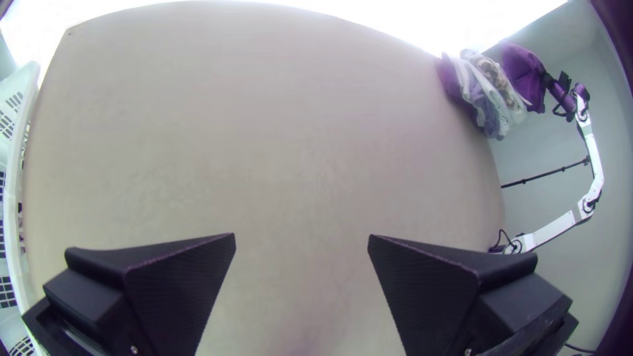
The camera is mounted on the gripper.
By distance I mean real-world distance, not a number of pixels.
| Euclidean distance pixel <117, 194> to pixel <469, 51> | 92 cm |
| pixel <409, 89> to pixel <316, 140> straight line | 31 cm |
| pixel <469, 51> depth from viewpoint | 49 cm |
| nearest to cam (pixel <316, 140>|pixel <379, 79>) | Pixel <316, 140> |
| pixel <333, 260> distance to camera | 28 cm |
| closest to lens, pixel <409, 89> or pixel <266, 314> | Pixel <266, 314> |
